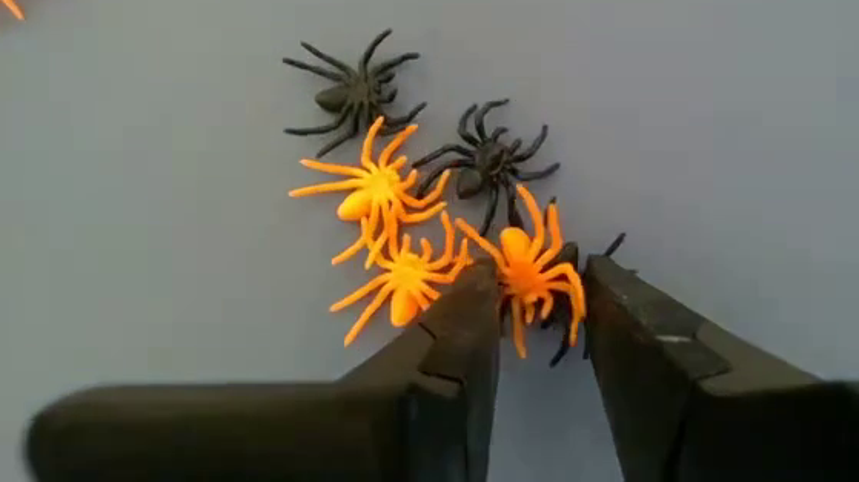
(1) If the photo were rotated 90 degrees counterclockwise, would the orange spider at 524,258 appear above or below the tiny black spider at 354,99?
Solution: above
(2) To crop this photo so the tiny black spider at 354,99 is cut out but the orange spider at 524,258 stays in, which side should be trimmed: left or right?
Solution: left
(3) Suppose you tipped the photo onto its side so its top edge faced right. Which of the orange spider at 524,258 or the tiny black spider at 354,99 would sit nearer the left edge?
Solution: the orange spider
